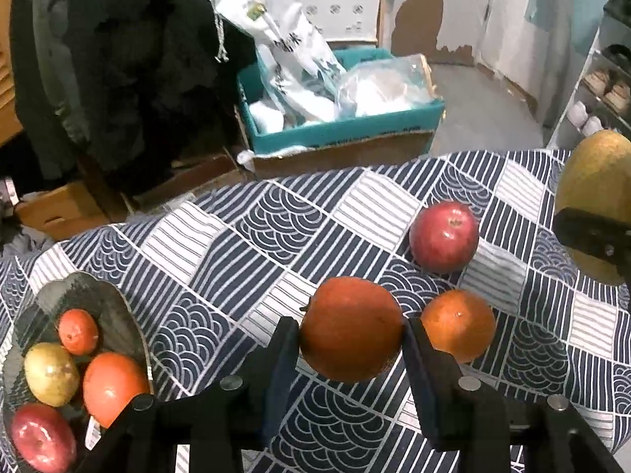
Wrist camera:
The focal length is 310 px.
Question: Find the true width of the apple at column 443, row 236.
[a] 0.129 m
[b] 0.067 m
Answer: [b] 0.067 m

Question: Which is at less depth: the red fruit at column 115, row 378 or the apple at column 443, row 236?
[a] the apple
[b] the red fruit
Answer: [b] the red fruit

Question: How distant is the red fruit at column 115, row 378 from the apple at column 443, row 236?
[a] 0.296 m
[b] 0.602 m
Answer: [a] 0.296 m

